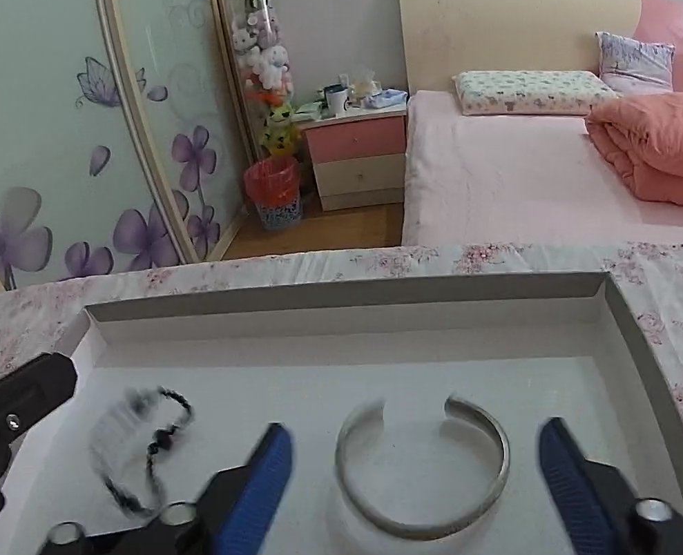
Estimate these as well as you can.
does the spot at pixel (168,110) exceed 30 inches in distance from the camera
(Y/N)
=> Y
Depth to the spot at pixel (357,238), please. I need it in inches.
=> 69.9 inches
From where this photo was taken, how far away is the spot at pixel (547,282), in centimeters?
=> 19.2 centimeters
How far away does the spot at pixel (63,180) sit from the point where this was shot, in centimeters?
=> 103.0 centimeters
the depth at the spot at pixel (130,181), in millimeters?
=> 1340 millimeters
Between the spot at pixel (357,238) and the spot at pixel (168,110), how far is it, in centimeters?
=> 95.8 centimeters
